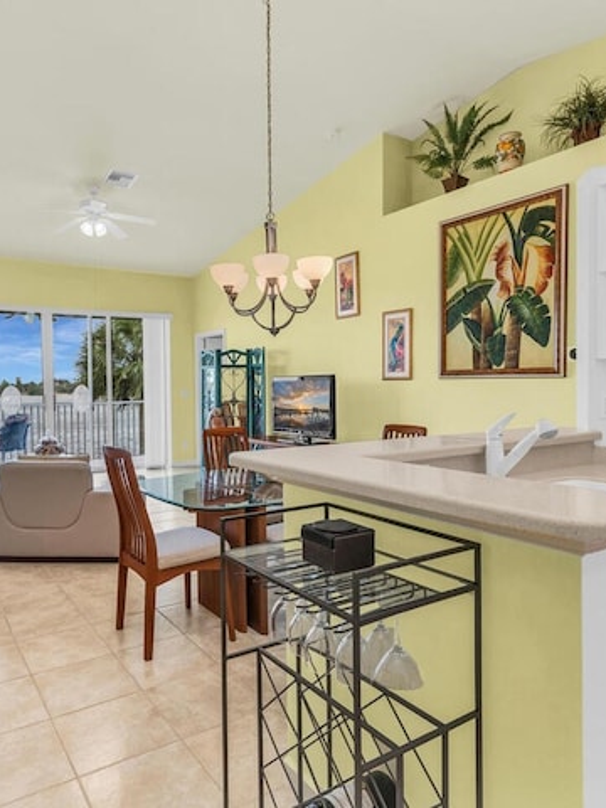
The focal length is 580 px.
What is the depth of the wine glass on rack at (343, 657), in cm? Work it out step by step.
Opposite edges: (347, 629), (347, 685)
True span ≈ 11.5 cm
Span in the image = 685 - 629 = 56 px
Depth = focal length * true span / span in the image = 580 * 11.5 / 56 = 119.1 cm
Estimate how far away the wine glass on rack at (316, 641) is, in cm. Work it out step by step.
Opposite edges: (320, 612), (320, 657)
True span ≈ 9.6 cm
Span in the image = 657 - 612 = 45 px
Depth = focal length * true span / span in the image = 580 * 9.6 / 45 = 123.7 cm
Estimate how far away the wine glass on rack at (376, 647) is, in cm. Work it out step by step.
Opposite edges: (392, 627), (362, 673)
True span ≈ 11.4 cm
Span in the image = sqrt((392 - 362)^2 + (673 - 627)^2) = 55 px
Depth = focal length * true span / span in the image = 580 * 11.4 / 55 = 120.2 cm
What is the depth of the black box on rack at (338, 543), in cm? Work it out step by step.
Opposite edges: (301, 546), (375, 546)
True span ≈ 15.3 cm
Span in the image = 375 - 301 = 74 px
Depth = focal length * true span / span in the image = 580 * 15.3 / 74 = 119.9 cm
